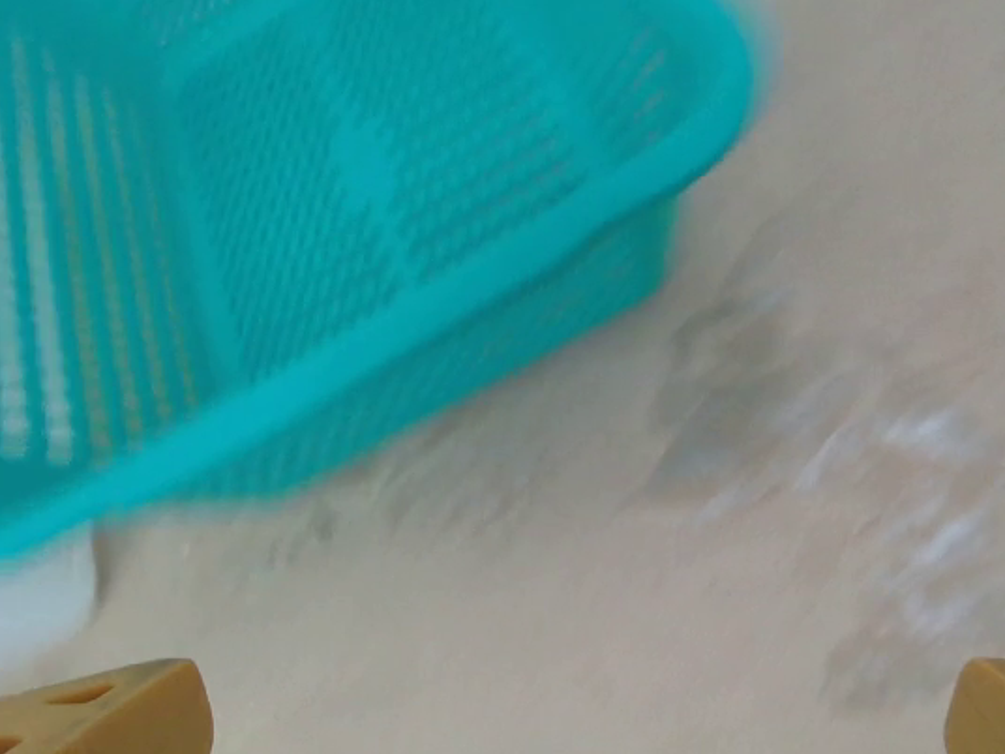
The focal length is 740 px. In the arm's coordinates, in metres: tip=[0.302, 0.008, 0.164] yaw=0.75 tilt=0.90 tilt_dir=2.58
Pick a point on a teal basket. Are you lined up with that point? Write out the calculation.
Teal basket: at (287, 214)
Going straight down, the gripper lands at: (727, 715)
Offset right in the image ≈ -0.185 m
Offset up in the image ≈ 0.221 m
Image right, in the arm's axes = (cos(yaw), sin(yaw)) = (cos(0.75), sin(0.75)) = (0.732, 0.682)
Image up, in the arm's axes = (-sin(yaw), cos(yaw)) = (-0.682, 0.732)
Move = offset right × image right + offset up × image up = -0.185 × (0.732, 0.682) + 0.221 × (-0.682, 0.732) = (-0.286, 0.036) m
New position = tip + move = (0.302, 0.008) + (-0.286, 0.036) = (0.016, 0.044) m
Length of the move = √((-0.286)² + 0.036²) = 0.288 m
Lined up (within 0.02 m)? 0.288 ≥ 0.02, so no
